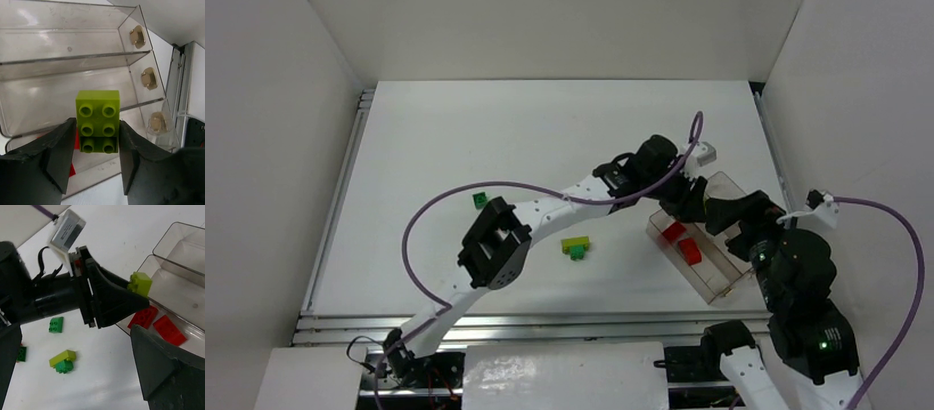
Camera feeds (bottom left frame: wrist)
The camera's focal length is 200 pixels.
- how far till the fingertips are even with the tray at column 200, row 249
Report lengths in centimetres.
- 26.4 centimetres
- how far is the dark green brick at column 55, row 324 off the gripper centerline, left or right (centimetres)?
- left by 7.1 centimetres
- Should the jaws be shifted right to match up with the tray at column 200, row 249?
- yes
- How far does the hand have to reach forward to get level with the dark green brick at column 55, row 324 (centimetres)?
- 22.8 centimetres
